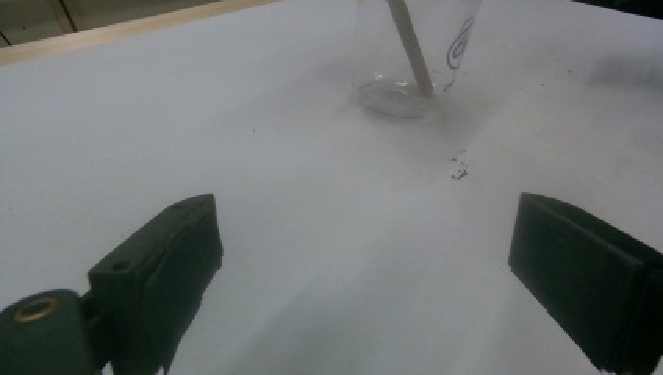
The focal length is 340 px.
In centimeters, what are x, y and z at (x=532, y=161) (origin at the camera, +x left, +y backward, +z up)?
(-12.6, -21.2, 1.6)

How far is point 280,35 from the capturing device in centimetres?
32.7

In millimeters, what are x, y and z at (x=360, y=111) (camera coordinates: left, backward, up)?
(-20, -242, 54)

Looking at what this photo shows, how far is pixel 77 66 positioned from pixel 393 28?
0.809ft

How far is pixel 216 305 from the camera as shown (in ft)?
0.452

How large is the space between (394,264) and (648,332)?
10.0cm

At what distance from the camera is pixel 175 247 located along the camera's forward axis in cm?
7.2

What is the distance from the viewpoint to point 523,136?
231mm

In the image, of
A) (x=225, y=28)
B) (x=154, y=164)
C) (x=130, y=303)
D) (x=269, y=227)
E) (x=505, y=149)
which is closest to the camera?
(x=130, y=303)

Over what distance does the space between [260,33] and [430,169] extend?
227mm

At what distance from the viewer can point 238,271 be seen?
0.149 m

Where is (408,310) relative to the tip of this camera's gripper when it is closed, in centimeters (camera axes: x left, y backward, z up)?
(-2.2, -2.7, -4.3)

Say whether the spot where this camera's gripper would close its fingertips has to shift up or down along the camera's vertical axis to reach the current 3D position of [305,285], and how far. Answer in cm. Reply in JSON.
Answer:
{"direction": "down", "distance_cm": 3.5}

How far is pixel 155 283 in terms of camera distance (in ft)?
0.209

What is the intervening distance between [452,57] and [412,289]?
0.148m

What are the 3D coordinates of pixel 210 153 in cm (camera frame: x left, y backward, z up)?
(7.2, -20.2, 2.0)

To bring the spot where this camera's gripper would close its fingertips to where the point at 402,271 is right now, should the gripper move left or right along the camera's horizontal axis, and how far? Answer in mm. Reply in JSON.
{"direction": "right", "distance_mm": 22}

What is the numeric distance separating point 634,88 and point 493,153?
7.16 inches

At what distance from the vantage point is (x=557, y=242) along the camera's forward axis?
76 mm

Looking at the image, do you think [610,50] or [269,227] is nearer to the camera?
[269,227]

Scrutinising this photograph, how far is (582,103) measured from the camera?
10.45 inches

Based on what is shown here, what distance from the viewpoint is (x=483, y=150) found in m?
0.218

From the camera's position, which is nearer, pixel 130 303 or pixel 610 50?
pixel 130 303

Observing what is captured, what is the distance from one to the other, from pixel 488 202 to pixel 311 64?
18.3 centimetres

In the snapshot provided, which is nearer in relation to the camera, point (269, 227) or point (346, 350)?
point (346, 350)

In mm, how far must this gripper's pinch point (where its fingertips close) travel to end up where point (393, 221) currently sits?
65

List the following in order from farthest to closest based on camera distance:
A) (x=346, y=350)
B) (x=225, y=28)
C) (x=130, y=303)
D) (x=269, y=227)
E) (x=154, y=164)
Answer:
(x=225, y=28)
(x=154, y=164)
(x=269, y=227)
(x=346, y=350)
(x=130, y=303)
